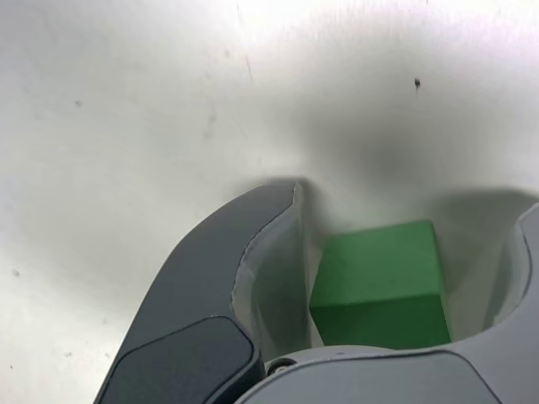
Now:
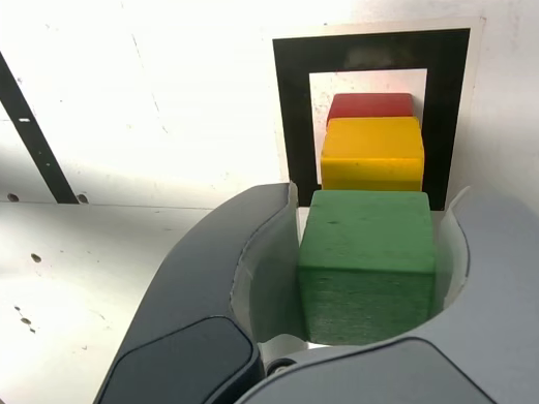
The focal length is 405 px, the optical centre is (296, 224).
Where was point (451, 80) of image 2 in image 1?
out of view
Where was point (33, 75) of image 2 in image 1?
out of view
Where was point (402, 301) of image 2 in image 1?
moved
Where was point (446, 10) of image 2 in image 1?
out of view
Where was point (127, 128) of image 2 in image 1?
out of view
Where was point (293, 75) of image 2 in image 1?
out of view
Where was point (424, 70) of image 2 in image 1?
out of view
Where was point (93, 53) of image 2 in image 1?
out of view
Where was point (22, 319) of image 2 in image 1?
out of view
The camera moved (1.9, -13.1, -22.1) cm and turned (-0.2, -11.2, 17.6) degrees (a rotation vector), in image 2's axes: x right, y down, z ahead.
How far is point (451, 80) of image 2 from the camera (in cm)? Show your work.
Same point in image 1: out of view, so can't triangulate
Depth: about 20.6 cm
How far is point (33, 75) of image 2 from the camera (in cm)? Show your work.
Same point in image 1: out of view, so can't triangulate
Depth: about 24.9 cm
